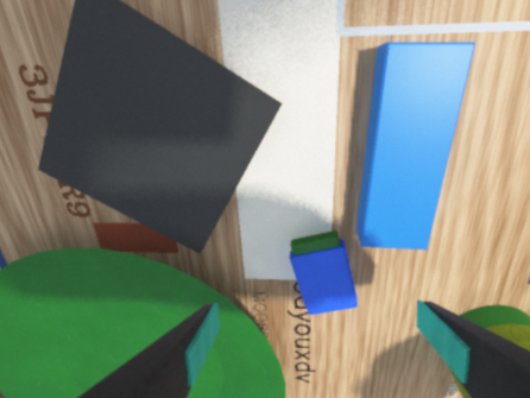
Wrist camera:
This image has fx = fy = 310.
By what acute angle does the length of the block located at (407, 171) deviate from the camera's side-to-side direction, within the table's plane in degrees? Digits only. 89
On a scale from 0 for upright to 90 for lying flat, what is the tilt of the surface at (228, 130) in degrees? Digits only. 90
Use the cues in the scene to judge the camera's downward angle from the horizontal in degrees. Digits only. 67
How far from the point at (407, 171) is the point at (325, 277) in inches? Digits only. 2.7
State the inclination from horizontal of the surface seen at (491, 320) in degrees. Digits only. 90
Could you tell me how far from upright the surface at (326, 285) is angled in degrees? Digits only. 90
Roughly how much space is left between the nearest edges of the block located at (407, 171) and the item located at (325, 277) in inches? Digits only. 0.3
